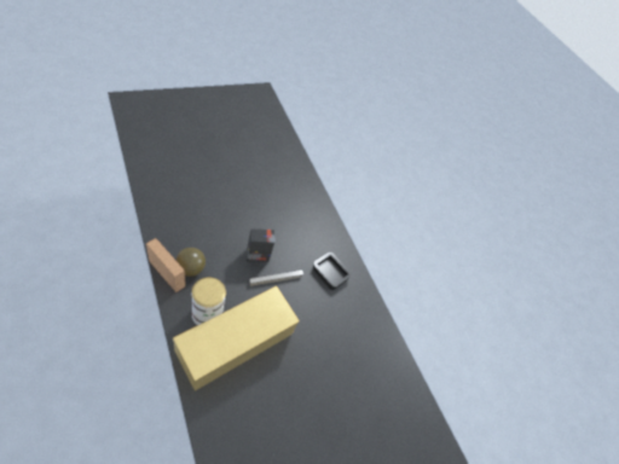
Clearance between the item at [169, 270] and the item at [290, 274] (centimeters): 15.0 cm
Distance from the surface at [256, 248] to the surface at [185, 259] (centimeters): 16.4 cm
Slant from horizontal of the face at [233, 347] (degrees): 0°
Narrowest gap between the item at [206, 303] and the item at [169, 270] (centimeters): 5.4 cm
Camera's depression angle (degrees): 53°
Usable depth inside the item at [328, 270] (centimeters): 1.9 cm
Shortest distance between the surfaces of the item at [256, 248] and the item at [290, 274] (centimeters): 4.6 cm
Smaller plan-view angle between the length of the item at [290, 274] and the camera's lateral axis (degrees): 17°
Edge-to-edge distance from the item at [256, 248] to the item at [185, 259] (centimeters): 10.2 cm
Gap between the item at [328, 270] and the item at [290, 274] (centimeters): 3.6 cm
